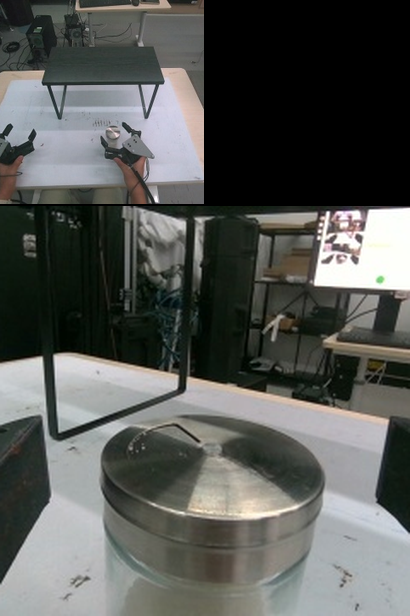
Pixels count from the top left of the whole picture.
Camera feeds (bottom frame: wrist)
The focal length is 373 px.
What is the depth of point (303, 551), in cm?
7.3
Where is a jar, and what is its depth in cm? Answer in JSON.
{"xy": [209, 505], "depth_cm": 6.5}
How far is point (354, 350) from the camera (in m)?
1.17
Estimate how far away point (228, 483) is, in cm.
7.2
